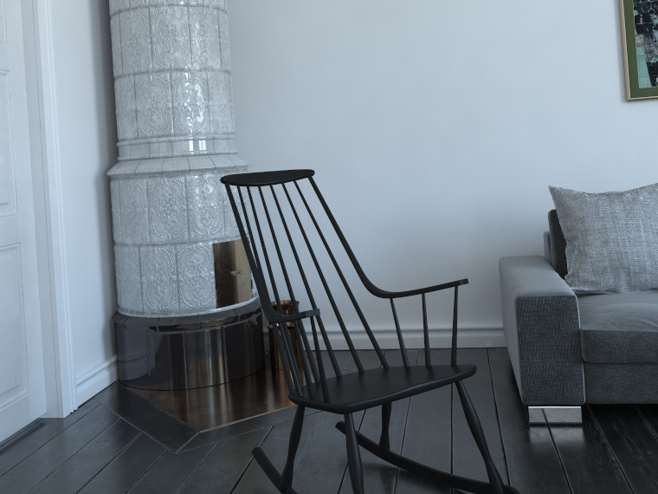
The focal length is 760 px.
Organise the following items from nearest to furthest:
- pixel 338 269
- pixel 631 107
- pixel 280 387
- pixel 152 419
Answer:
1. pixel 338 269
2. pixel 152 419
3. pixel 280 387
4. pixel 631 107

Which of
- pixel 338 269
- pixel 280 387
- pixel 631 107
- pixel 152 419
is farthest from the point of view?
pixel 631 107

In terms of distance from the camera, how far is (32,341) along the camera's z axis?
10.7 feet

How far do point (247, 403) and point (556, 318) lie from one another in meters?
1.36

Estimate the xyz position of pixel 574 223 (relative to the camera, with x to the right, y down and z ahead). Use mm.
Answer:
(1066, -108, 3377)

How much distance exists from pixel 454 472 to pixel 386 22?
235 centimetres

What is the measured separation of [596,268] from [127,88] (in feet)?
7.51

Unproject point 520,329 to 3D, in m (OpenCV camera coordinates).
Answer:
(0.71, 0.30, 2.91)

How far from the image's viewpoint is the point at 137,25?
140 inches

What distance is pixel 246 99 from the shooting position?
4.13 m

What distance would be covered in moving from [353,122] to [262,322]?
3.80ft

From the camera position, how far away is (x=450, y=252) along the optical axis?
4.07m

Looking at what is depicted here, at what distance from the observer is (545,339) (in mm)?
2898

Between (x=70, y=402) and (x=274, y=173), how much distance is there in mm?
1477

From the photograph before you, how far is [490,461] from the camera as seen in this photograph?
234 centimetres

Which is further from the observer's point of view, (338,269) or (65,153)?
(65,153)

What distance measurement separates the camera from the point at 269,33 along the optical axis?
4.07 meters

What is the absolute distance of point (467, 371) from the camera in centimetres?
231

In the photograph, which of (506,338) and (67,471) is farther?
(506,338)

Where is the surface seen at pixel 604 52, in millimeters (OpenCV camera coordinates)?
(1392, -979, 3814)

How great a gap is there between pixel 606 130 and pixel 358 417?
1933 mm

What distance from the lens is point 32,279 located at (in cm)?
325

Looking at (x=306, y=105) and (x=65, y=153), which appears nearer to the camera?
(x=65, y=153)
